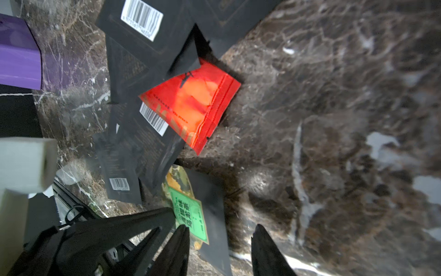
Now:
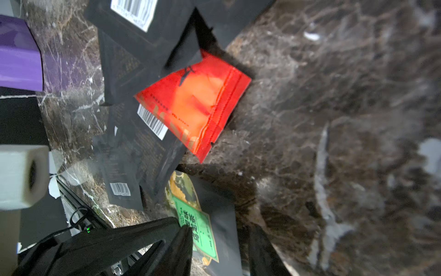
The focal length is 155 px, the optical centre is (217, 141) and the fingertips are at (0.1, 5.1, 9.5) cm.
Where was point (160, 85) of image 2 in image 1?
[163, 87]
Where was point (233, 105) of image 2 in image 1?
[225, 105]
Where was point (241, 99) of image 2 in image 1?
[233, 100]
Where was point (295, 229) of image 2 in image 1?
[277, 211]
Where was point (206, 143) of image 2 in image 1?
[202, 138]
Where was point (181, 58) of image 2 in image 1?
[183, 65]
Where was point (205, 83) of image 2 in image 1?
[202, 86]
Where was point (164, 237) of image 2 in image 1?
[161, 224]
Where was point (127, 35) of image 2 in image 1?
[135, 43]
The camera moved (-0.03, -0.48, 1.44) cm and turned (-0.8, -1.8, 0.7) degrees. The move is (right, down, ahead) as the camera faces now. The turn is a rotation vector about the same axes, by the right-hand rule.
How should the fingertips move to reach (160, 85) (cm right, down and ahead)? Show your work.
Same point in image 1: (163, 87)
Lens distortion: small
With the camera's turn undone = (163, 87) rotated by (0.8, 1.8, -0.7) degrees = (167, 86)
Shift in x = 167 - 160 = 7 px, too small to triangulate
Depth ~ 9.7 cm
Right of the camera ~ -3.6 cm
Down from the camera ~ -3.3 cm
Offset = (right, down, depth) - fingertips = (-3.6, -3.3, 9.7) - (0.1, 5.1, 9.5) = (-3.7, -8.4, 0.2) cm
Between the fingers? no
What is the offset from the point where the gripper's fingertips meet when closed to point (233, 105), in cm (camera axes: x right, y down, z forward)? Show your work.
Same point in image 1: (225, 105)
Lens distortion: small
With the camera's turn undone = (225, 105) rotated by (0.8, 1.8, -0.7) degrees = (229, 103)
Shift in x = 229 - 233 = -4 px, too small to triangulate
Depth ~ 8.0 cm
Right of the camera ~ 0.8 cm
Down from the camera ~ -1.7 cm
Offset = (right, down, depth) - fingertips = (0.8, -1.7, 8.0) - (0.1, 5.1, 9.5) = (0.7, -6.8, -1.5) cm
Between the fingers? no
